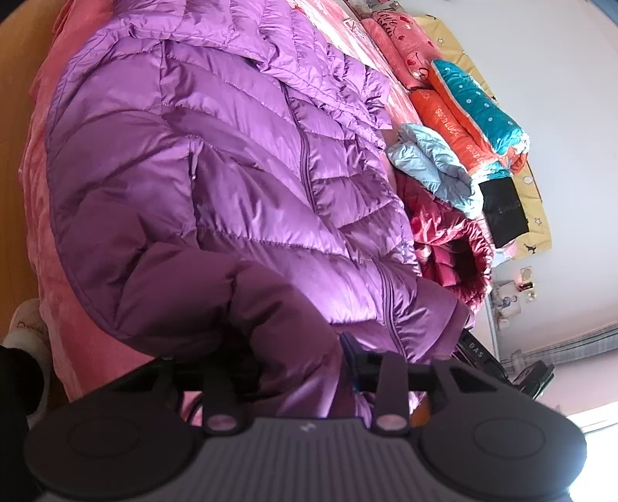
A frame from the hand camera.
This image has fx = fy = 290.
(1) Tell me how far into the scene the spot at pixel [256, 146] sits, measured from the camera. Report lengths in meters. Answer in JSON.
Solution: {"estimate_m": 0.209}
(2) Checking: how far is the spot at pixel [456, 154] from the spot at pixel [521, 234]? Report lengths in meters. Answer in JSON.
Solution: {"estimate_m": 0.602}
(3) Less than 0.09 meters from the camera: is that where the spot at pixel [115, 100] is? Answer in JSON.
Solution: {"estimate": false}
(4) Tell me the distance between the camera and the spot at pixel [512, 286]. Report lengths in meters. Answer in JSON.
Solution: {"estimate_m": 1.493}
